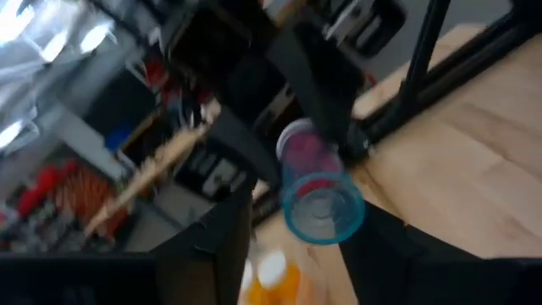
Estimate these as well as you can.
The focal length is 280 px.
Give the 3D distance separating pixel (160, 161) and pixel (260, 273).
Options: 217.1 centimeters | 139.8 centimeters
217.1 centimeters
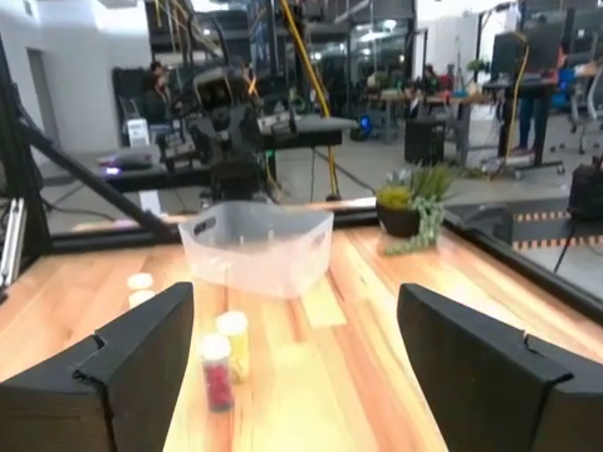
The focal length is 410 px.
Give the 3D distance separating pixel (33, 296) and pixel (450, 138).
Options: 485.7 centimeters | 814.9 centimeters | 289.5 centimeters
485.7 centimeters
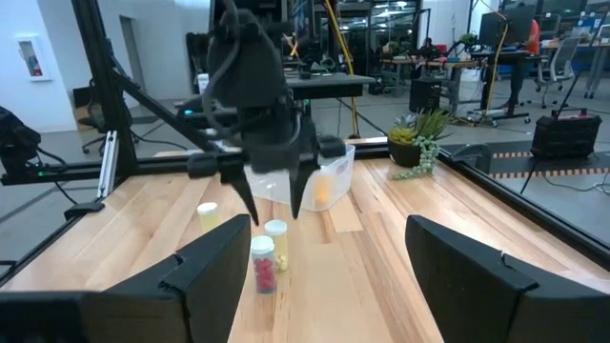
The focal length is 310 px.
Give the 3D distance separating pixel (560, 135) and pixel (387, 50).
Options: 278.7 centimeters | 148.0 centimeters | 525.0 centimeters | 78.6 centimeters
278.7 centimeters
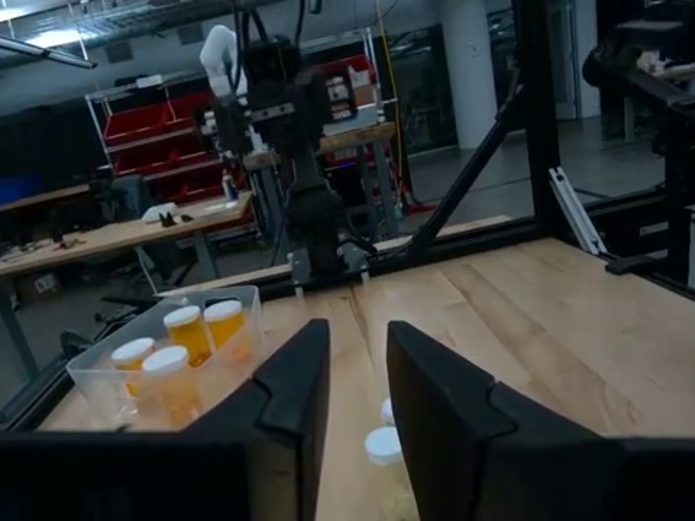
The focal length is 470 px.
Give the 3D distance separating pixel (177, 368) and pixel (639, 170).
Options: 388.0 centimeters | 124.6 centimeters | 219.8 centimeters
388.0 centimeters
